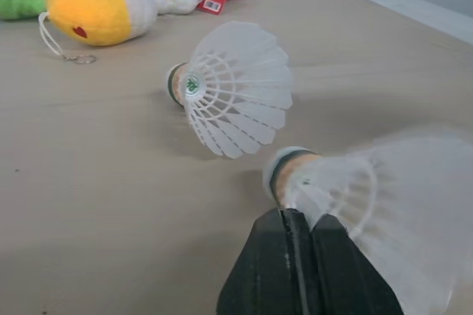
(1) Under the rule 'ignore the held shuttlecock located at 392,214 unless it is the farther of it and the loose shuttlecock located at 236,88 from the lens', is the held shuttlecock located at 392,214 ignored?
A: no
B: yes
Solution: B
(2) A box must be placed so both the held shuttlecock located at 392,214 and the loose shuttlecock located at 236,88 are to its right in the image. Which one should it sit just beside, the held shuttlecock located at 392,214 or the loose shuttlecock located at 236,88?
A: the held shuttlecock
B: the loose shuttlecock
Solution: B
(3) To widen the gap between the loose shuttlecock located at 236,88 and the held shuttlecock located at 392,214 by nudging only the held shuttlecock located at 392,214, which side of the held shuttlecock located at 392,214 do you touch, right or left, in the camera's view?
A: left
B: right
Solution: A
